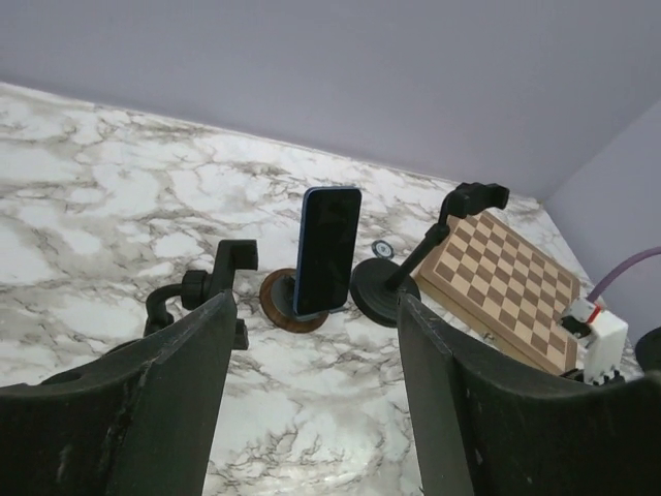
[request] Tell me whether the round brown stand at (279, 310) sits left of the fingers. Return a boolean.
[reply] True
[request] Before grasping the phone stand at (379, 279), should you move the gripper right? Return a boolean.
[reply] True
